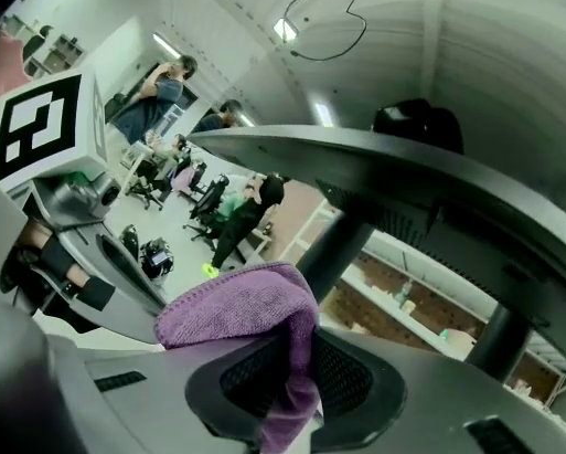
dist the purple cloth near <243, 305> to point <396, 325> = 176.8 centimetres
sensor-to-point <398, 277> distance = 141.0 centimetres
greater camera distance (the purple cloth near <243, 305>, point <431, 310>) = Point <431, 310>
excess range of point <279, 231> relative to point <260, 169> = 282.6 centimetres
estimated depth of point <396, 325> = 119.0 centimetres
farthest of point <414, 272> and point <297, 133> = Point <414, 272>
